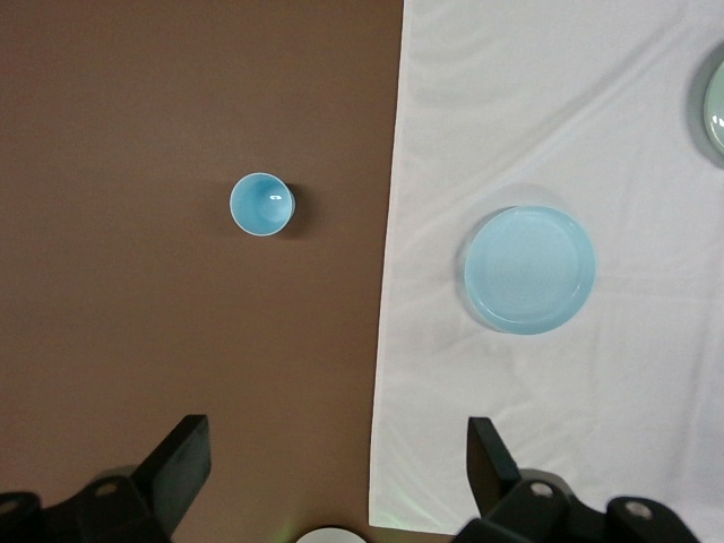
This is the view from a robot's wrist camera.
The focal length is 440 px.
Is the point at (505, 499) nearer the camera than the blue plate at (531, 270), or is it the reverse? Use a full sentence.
Measured from the camera, the closer of the point at (505, 499) and the blue plate at (531, 270) is the point at (505, 499).
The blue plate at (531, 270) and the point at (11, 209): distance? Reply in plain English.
Straight-line distance, the blue plate at (531, 270) to the point at (11, 209): 29 inches.
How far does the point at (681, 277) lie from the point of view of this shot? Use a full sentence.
The camera sees the point at (681, 277) at a depth of 25 inches.
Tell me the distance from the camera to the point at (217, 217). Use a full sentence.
The camera sees the point at (217, 217) at a depth of 24 inches.
